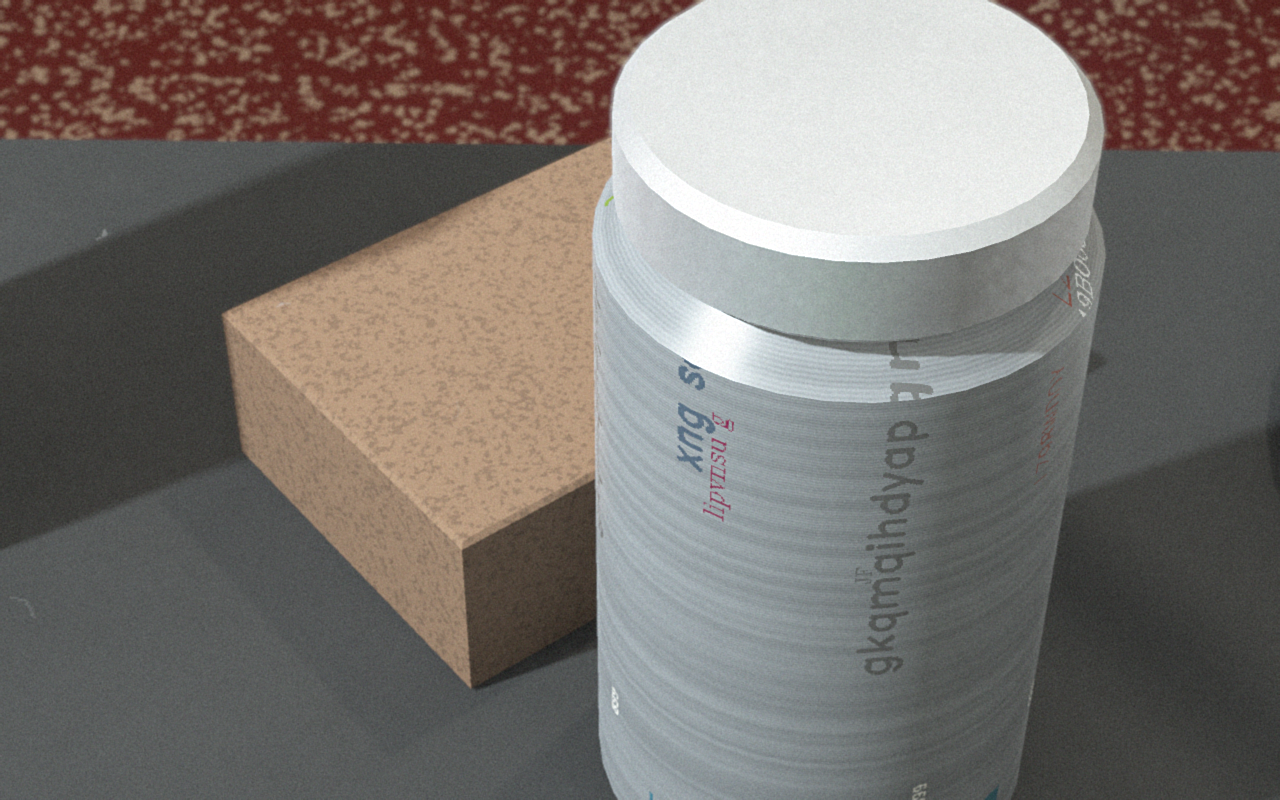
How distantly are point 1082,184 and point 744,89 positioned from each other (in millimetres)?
40

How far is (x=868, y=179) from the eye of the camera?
26.4 cm

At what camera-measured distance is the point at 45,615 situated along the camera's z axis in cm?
37.6

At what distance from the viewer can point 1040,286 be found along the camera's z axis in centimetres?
26.9

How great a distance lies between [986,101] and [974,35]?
0.014 m

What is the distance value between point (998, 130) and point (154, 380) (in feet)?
0.640

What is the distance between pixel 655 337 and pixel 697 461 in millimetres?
17

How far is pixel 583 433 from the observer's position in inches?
14.20

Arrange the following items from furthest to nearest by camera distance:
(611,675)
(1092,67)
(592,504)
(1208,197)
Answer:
(1092,67), (1208,197), (592,504), (611,675)

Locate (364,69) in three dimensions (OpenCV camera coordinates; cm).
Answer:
(-23.2, -27.8, 200.8)

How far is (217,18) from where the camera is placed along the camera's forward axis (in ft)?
6.776

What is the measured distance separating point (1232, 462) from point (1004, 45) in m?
0.142

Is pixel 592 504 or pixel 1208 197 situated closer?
pixel 592 504

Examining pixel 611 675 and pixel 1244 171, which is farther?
pixel 1244 171

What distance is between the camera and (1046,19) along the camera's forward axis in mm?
2067

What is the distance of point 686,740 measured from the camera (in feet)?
1.033

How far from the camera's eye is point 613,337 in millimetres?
284

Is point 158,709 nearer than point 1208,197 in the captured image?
Yes

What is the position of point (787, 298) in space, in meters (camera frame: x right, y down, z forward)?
(0.016, -0.011, 0.261)

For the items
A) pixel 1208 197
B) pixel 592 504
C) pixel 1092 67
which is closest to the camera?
pixel 592 504

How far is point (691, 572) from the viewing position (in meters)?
0.293

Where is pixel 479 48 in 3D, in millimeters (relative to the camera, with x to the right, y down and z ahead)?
(-137, -299, 2032)

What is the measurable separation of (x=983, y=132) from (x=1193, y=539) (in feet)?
0.459
